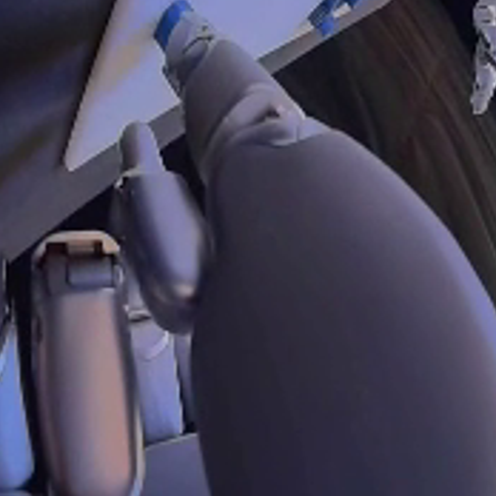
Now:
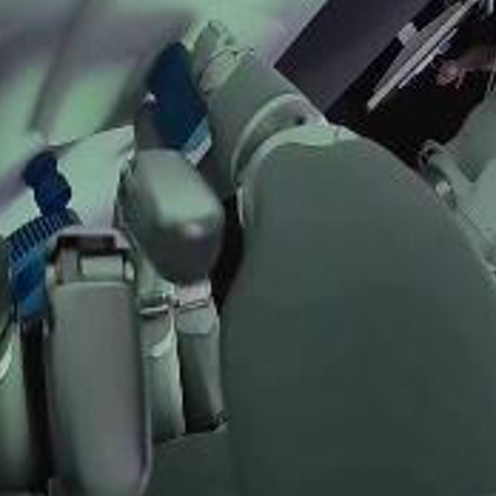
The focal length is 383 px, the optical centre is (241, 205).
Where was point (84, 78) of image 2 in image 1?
out of view
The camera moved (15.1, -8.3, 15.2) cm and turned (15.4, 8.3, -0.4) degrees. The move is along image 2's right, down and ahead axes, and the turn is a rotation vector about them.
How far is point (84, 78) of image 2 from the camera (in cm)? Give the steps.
In image 1: out of view, so can't triangulate
Depth by eye ≈ 10.4 cm
